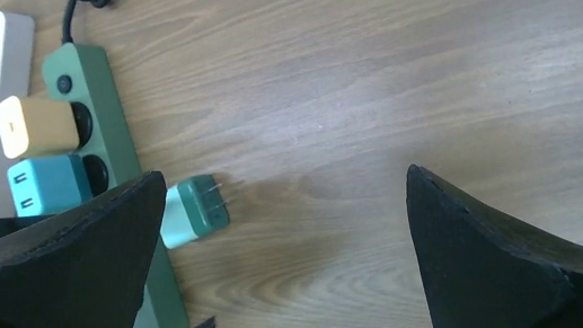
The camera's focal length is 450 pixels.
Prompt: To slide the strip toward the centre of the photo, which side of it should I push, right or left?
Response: left

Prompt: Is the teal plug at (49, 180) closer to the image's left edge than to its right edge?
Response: yes

